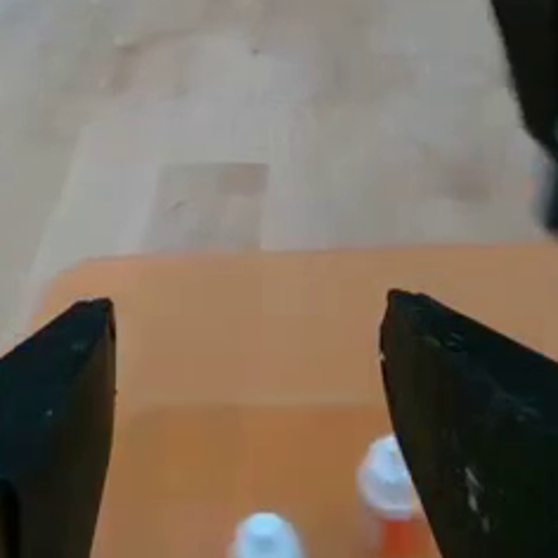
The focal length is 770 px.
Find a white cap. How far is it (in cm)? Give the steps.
Position in the image: (268, 547)
Edges: (230, 555), (301, 555)
Apparent span = 301 - 230 = 71 px
Real span ≈ 1.7 cm
Depth = focal length · real span / apparent span = 770 · 1.7 / 71 = 18.4 cm
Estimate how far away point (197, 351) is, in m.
0.281
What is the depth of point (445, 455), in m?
0.086
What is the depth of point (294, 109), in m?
0.379
